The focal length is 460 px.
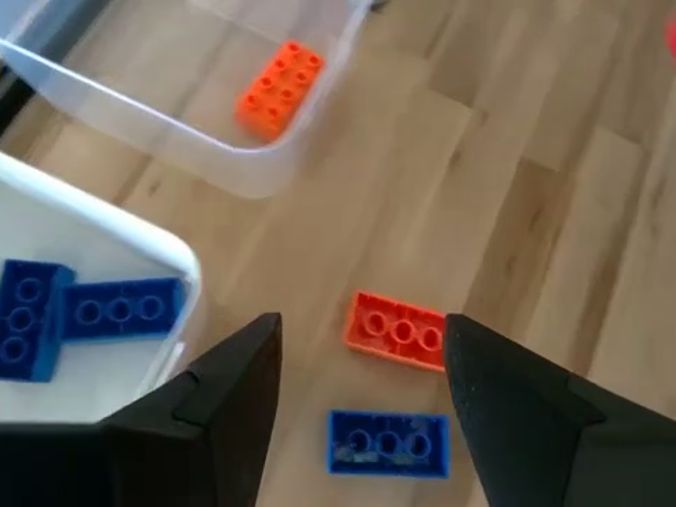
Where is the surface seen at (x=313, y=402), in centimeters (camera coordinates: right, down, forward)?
(-1.4, 8.7, 26.5)

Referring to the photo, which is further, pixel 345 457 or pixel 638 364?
pixel 638 364

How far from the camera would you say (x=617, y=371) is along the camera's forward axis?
11.26 inches

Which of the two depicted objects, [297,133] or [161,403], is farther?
[297,133]

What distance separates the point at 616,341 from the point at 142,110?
1.010 feet

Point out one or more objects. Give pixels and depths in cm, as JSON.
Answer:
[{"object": "orange brick", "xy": [399, 328], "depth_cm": 26.5}, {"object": "blue brick", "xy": [387, 442], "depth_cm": 24.6}]

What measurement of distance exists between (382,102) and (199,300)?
0.195m

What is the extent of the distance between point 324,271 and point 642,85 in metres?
0.285

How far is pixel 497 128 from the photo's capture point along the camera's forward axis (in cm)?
32.8

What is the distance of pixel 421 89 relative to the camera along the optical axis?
33.2 cm

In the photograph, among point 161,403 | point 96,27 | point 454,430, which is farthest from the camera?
point 96,27

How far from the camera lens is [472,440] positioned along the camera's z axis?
3.60 inches

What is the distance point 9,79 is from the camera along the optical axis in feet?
0.938

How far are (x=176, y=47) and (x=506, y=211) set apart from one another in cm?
25.8

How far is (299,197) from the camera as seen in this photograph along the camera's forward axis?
30.0 centimetres

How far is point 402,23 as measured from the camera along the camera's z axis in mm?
347

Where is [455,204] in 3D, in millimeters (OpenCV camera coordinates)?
(79, -33, 309)

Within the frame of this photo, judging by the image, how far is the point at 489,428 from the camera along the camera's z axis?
0.085 m
